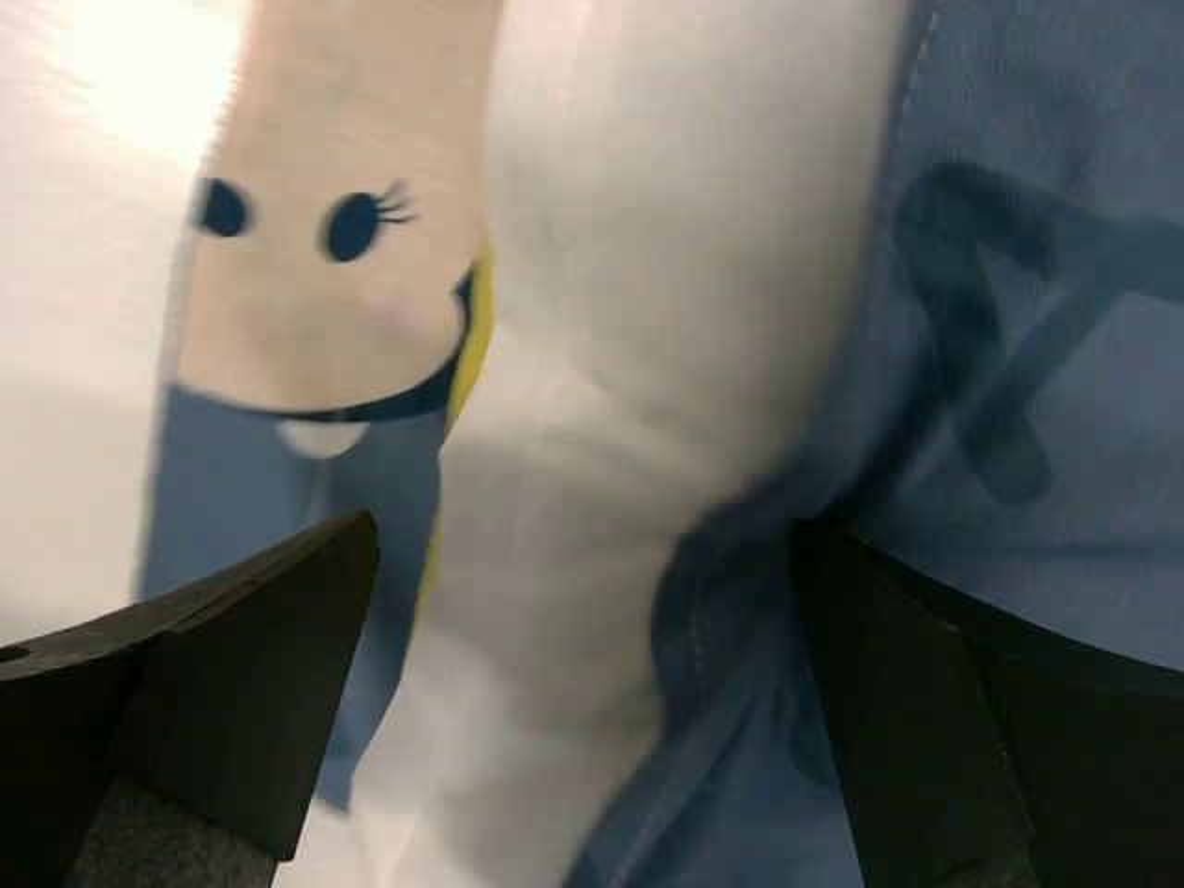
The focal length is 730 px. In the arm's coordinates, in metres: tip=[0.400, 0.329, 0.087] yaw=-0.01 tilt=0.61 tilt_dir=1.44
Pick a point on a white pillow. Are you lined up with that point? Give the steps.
White pillow: pixel (629, 278)
Where the gripper would land if it went straight down: (580, 531)
Offset right in the picture ≈ 0.007 m
Offset up in the picture ≈ 0.052 m
Picture right, in the arm's axes = (cos(yaw), sin(yaw)) = (cos(-0.01), sin(-0.01)) = (1.000, -0.010)
Picture up, in the arm's axes = (-sin(yaw), cos(yaw)) = (0.010, 1.000)
Move = offset right × picture right + offset up × picture up = 0.007 × (1.000, -0.010) + 0.052 × (0.010, 1.000) = (0.008, 0.052) m
Target = tip + move = (0.400, 0.329) + (0.008, 0.052) = (0.408, 0.381) m
Distance to move = √(0.008² + 0.052²) = 0.053 m
Lined up (within 0.02 m)? 0.053 ≥ 0.02, so no
